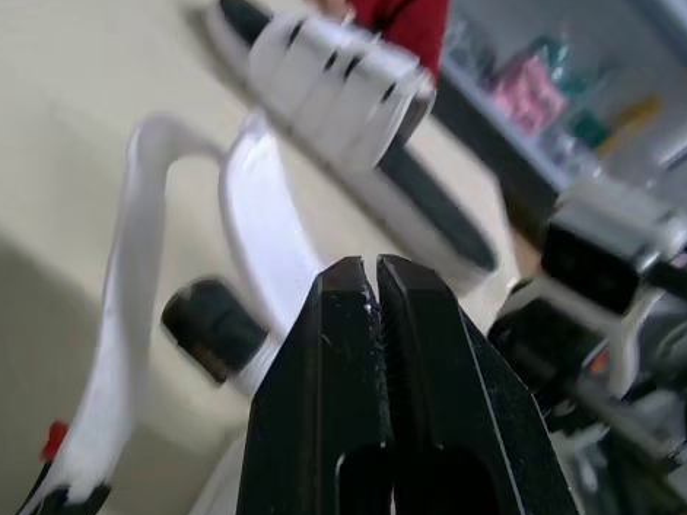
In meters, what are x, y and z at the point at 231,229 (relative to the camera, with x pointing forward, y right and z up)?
(0.136, -0.027, 0.007)

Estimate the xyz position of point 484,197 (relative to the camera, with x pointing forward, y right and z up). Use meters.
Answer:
(0.613, 0.150, 0.064)

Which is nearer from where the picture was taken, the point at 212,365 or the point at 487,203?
the point at 212,365

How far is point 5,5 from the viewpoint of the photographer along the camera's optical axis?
9.09 inches

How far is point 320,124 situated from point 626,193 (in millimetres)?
187

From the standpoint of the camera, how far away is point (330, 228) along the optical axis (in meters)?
0.320

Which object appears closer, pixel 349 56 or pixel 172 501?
pixel 172 501

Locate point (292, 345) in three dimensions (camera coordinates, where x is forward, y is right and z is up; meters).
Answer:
(0.071, -0.006, -0.011)

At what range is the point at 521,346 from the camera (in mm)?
242

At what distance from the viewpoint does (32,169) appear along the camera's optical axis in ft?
0.611

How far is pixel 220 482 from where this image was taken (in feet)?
0.545

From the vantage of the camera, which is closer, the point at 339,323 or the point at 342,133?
the point at 339,323

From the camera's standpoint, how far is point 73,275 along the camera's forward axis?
172 mm

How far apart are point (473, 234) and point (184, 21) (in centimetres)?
23.8

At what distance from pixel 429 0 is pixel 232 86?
30.75 inches

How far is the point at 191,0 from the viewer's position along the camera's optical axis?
38.1cm

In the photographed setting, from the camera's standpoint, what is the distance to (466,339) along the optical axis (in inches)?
2.78

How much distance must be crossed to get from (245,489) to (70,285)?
0.133 metres

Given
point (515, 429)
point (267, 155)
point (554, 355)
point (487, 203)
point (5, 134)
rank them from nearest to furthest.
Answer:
point (515, 429) → point (267, 155) → point (5, 134) → point (554, 355) → point (487, 203)

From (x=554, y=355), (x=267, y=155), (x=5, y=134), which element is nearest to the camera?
(x=267, y=155)

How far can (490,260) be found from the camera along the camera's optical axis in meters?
0.398

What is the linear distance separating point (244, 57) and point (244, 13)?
0.039m

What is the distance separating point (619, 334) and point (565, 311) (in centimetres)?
2.2
